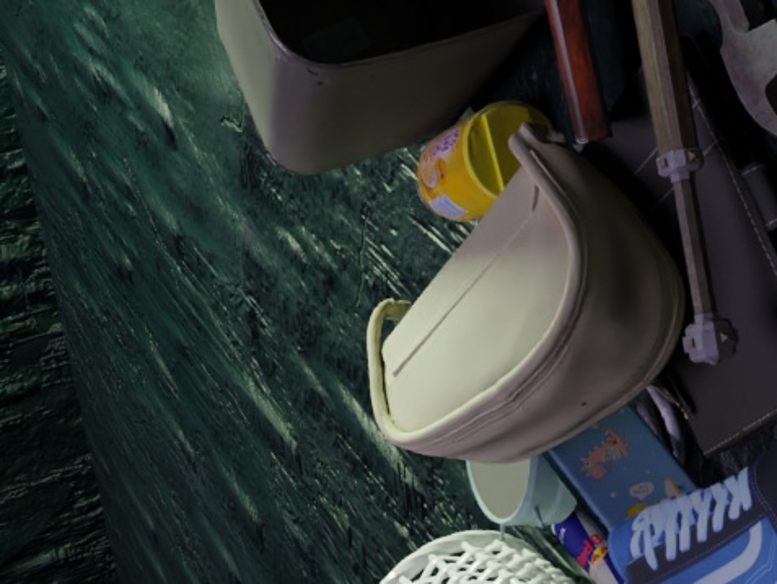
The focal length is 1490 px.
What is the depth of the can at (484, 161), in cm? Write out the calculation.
Endpoints: (525, 103), (436, 215)
Physical size ≈ 9.7 cm
Apparent size = √((525 - 436)² + (215 - 103)²) = 143 px
Distance = focal length · physical size / apparent size = 1490 · 9.7 / 143 = 101.1 cm
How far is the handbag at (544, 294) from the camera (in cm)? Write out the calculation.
Endpoints: (613, 182), (400, 449)
Physical size ≈ 21.0 cm
Apparent size = √((613 - 400)² + (449 - 182)²) = 342 px
Distance = focal length · physical size / apparent size = 1490 · 21.0 / 342 = 91.5 cm
